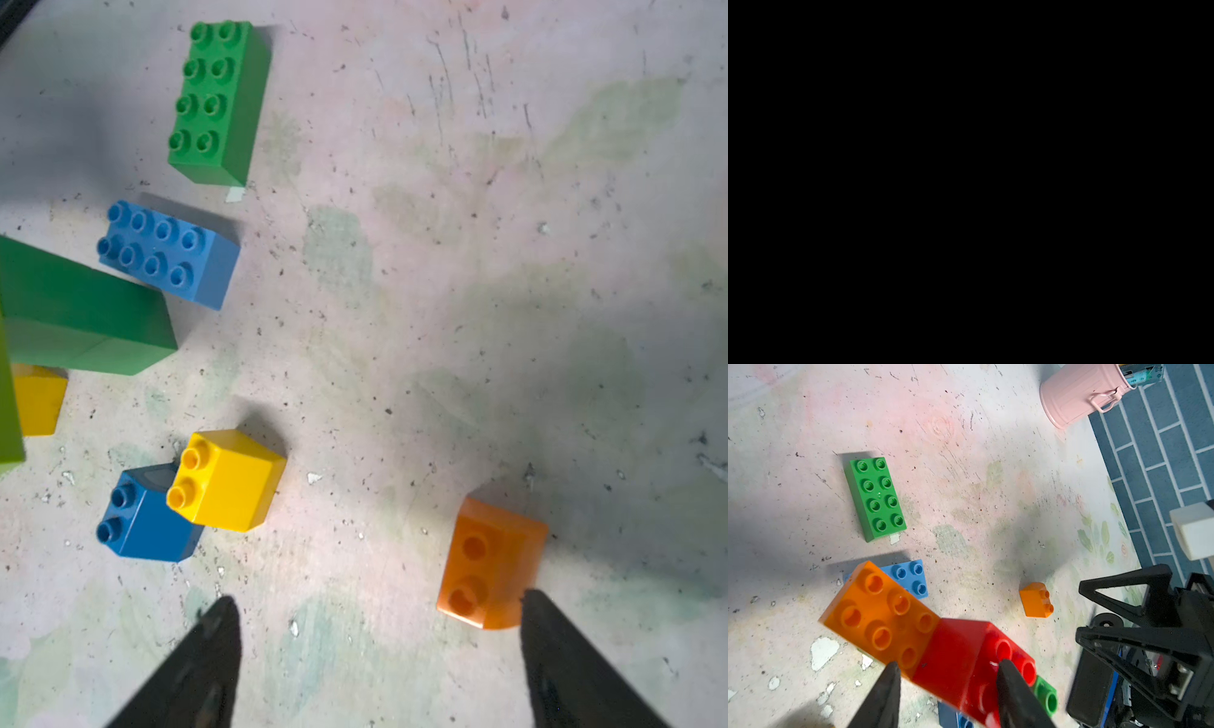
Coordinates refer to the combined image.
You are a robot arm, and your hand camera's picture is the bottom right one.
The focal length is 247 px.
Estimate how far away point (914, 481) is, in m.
0.255
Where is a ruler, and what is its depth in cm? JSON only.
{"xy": [1146, 372], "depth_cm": 37.9}
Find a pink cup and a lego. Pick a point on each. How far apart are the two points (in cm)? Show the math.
Pink cup: at (1081, 390), depth ≈ 39.4 cm
Lego: at (875, 498), depth ≈ 20.6 cm
Difference in the image plane ≈ 32.8 cm
Depth difference = 39.4 − 20.6 = 18.8 cm
Straight-line distance = √(difference in the image plane² + depth difference²) = √(32.8² + 18.8²) = 37.8 cm
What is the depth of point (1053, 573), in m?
0.363
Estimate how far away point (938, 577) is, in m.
0.249
